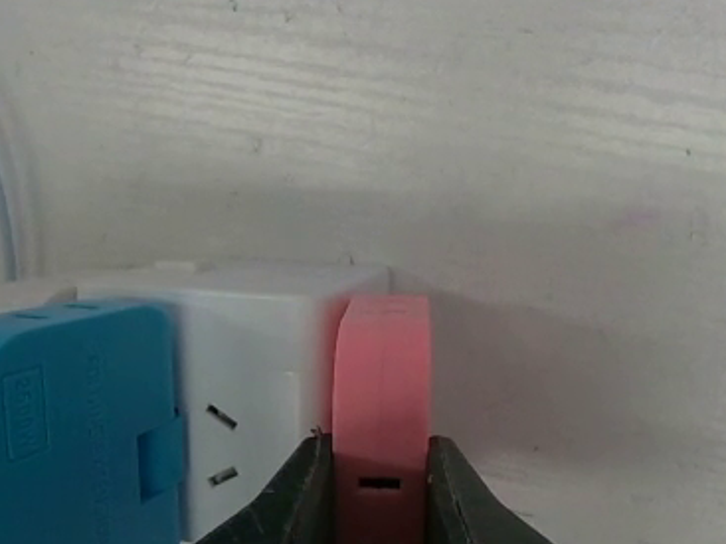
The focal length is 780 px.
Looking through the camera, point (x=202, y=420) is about 159 mm away.
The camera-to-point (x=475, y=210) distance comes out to 203 mm.
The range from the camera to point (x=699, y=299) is 187 mm.
